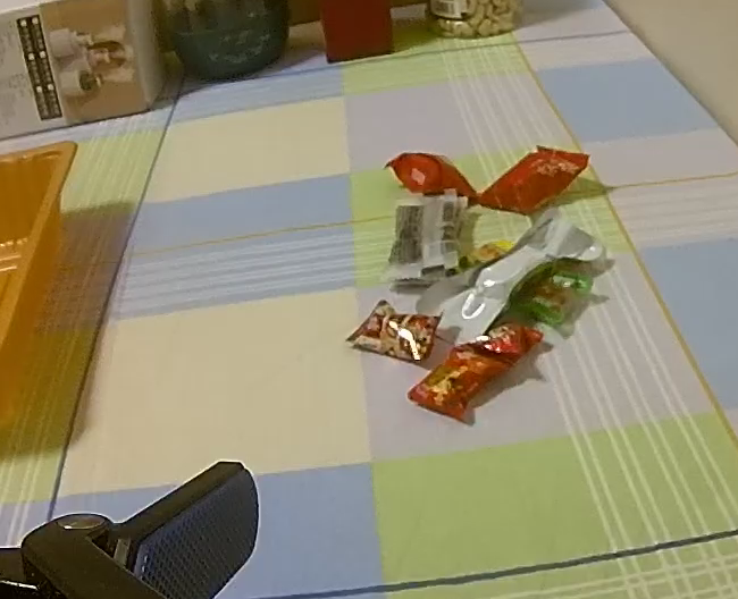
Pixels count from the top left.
Prompt: How far off is the snacks located at 484,258 from whoever took this picture? Tell me briefly.
Response: Roughly 509 mm.

Prompt: How far off is the point at 422,108 from whoever took this picture? Tell me briefly.
Response: Roughly 712 mm.

Prompt: How far off is the point at 340,328 from whoever took this picture? Tell me briefly.
Response: Roughly 496 mm.

Prompt: How far off is the point at 681,34 from whoever took this picture? Tell me briefly.
Response: Roughly 674 mm.

Prompt: How far off is the point at 579,567 from whoever took this picture? Tell me briefly.
Response: Roughly 340 mm.

Prompt: How far off is the point at 7,315 from whoever took this picture? Tell me briefly.
Response: Roughly 452 mm.

